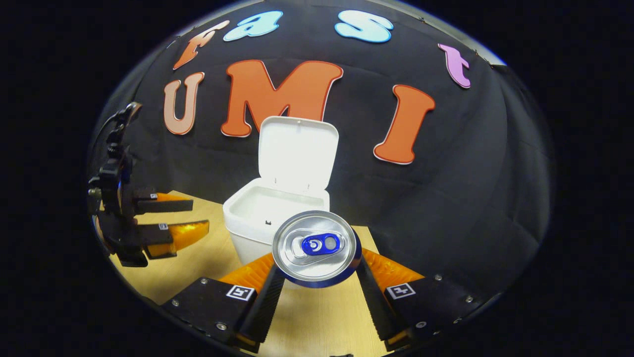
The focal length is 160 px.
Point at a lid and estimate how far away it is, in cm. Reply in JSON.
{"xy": [298, 140], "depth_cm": 36.8}
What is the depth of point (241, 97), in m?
0.370
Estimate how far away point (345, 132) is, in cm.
44.7
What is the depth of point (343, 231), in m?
0.110
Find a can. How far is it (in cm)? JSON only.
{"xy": [315, 247], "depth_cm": 10.2}
